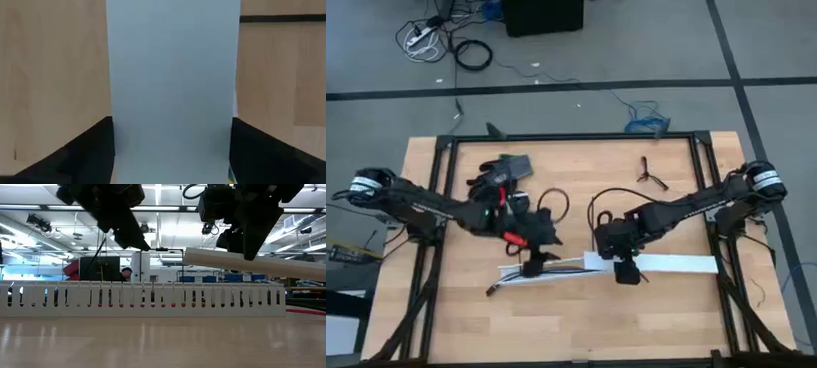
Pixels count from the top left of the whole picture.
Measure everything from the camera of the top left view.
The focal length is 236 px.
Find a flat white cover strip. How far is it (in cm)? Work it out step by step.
Location: (171, 63)
Endpoints: (110, 84), (235, 84)
Size in pixels = 235 − 110 = 125 px
Real size ≈ 5.3 cm
Distance from the camera = focal length × real size ÷ size in pixels = 236 × 5.3 ÷ 125 = 10.0 cm
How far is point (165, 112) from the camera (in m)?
0.103
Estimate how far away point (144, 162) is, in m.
0.108
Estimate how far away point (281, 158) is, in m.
0.066
